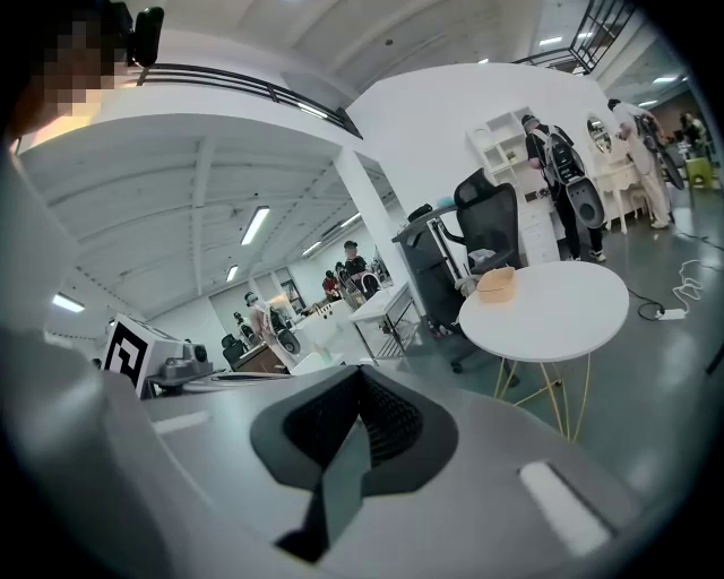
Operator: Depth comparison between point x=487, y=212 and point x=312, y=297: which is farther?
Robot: point x=312, y=297
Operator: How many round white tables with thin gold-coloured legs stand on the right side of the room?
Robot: Just one
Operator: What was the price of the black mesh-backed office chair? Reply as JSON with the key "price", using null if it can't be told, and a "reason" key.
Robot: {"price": null, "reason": "The photo doesn't show what the chair cost, so I can't tell."}
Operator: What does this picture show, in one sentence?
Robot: A fisheye view from a gripper shows a bright, white-walled workspace with furniture and several people, some carrying gear on their backs.
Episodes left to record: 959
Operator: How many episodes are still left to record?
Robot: 959 episodes
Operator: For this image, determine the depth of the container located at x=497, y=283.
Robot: about 0.54 m
